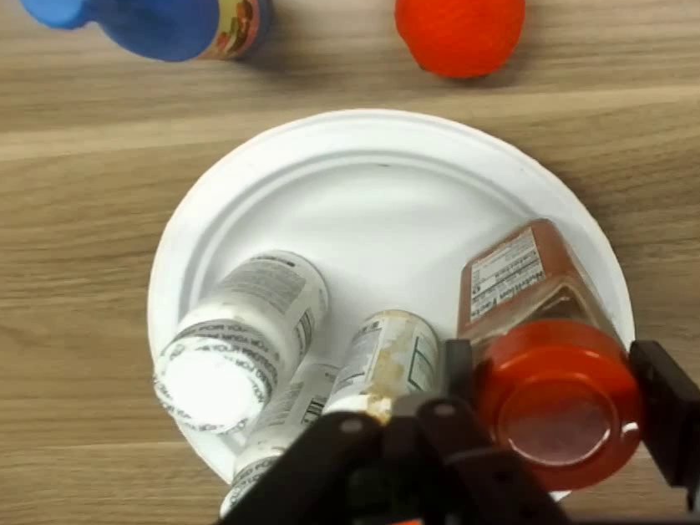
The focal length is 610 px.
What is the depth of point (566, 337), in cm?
15.3
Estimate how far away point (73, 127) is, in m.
0.264
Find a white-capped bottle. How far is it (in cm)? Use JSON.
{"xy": [235, 350], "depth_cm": 20.6}
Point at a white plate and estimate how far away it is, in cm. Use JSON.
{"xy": [381, 191], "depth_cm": 26.1}
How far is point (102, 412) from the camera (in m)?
0.323
